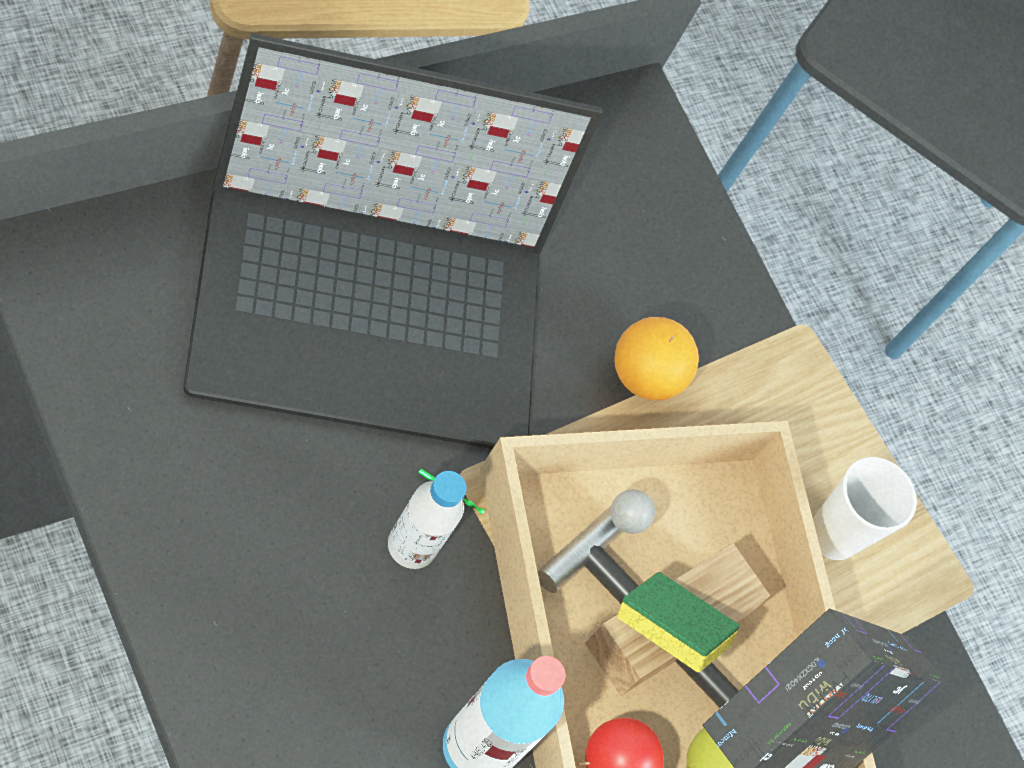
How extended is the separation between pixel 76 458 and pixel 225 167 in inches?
12.95

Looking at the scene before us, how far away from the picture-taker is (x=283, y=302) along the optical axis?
1.995 metres

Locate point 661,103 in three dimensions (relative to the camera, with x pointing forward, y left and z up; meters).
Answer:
(2.247, -0.164, 0.308)

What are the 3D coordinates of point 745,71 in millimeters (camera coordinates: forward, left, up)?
(3462, -395, 529)

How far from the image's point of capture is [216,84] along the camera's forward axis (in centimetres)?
278.3

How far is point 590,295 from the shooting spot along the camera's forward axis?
2112mm

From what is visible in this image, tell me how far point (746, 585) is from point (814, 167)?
1.593m

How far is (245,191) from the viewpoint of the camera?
2.029 meters

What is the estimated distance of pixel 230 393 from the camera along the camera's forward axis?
1937 mm

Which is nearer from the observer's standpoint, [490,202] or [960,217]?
[490,202]

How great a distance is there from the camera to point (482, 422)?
1.998 meters

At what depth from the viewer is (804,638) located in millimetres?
1711

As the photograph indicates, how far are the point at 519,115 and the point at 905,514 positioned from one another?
537 millimetres

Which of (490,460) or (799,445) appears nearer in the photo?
(490,460)

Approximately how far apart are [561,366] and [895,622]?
0.421m

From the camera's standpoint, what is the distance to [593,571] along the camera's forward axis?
1.954 metres

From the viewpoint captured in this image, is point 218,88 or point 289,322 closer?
point 289,322

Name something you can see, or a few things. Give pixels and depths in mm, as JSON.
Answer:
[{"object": "bottle", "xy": [428, 521], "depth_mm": 1834}, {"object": "laptop", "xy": [380, 244], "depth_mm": 2053}]
